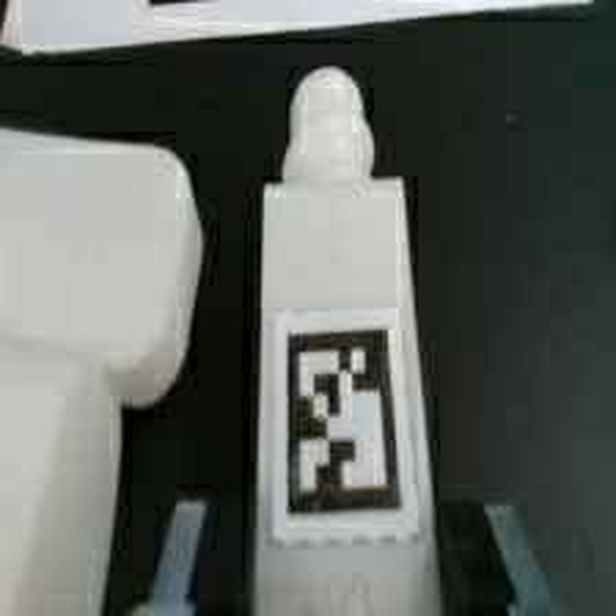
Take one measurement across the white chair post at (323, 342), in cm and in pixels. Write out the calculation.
True span ≈ 2.7 cm
Edge pixels: (262, 342), (413, 342)
Span in pixels = 413 - 262 = 151 px
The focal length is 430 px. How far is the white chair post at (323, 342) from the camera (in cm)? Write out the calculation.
Distance = focal length · true span / span in pixels = 430 · 2.7 / 151 = 7.7 cm
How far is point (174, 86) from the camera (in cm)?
14.6
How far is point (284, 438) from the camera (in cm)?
7.2
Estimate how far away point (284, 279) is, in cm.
8.1
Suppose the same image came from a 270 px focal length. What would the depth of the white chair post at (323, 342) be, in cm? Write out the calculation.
Distance = focal length · true span / span in pixels = 270 · 2.7 / 151 = 4.8 cm
